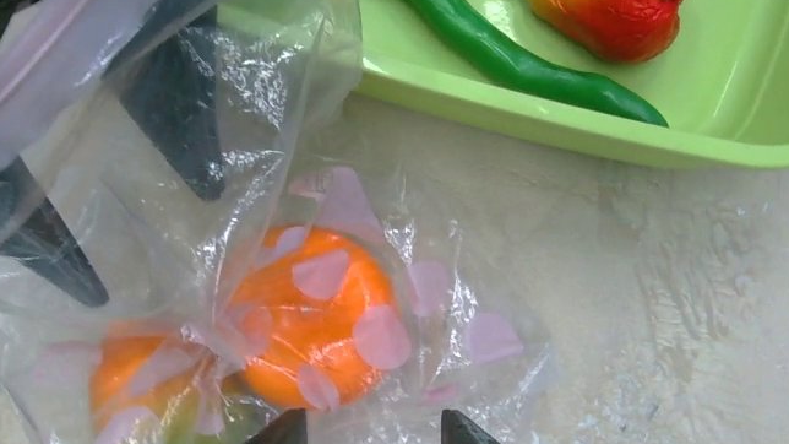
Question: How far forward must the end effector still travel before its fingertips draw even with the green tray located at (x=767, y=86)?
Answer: 0.182 m from the fingertips.

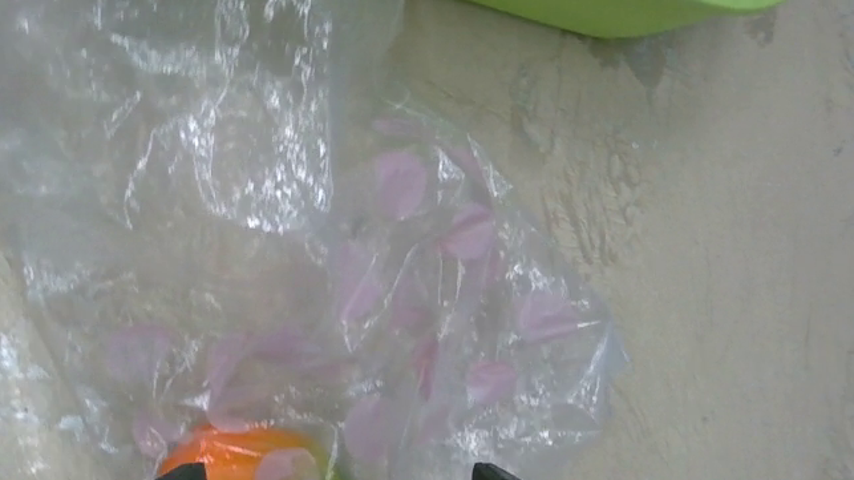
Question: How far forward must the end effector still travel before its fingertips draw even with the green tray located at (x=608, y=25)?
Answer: 0.224 m from the fingertips.

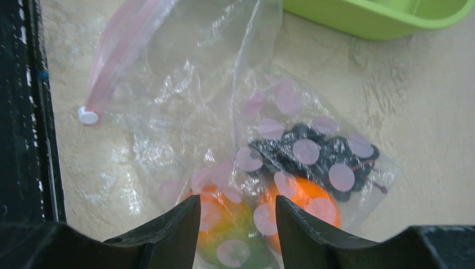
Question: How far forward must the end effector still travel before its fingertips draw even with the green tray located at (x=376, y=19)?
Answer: 0.171 m from the fingertips.

